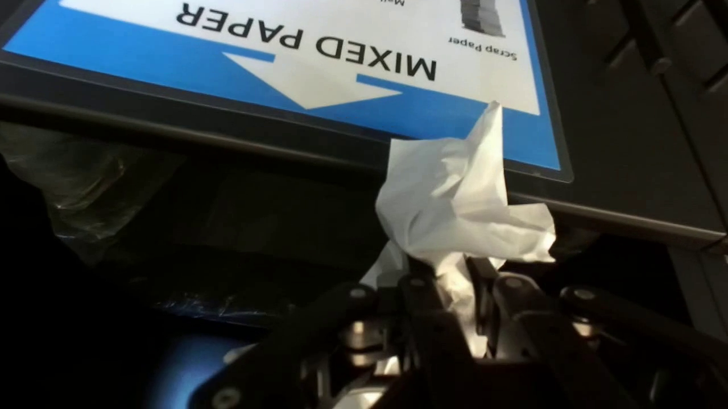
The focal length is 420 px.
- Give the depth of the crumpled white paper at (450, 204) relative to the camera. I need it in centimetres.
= 15.1
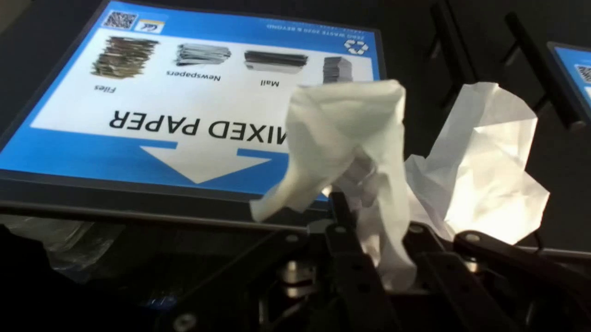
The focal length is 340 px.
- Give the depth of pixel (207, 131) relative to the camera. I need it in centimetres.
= 26.2
